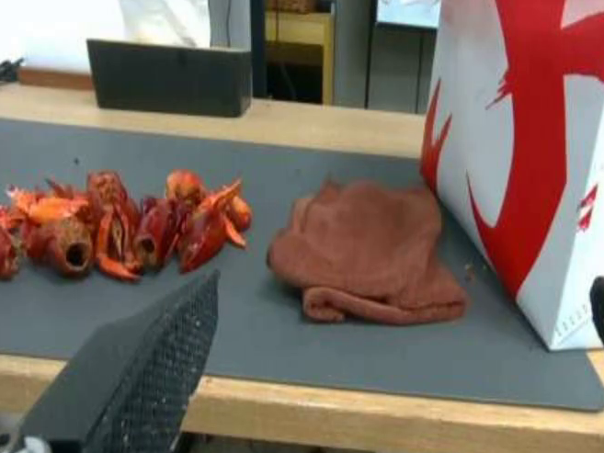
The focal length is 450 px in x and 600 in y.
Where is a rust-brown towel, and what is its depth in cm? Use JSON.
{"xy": [356, 244], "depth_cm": 35.8}
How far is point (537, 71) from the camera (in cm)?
28.7
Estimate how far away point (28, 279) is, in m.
0.312
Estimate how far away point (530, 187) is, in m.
0.303
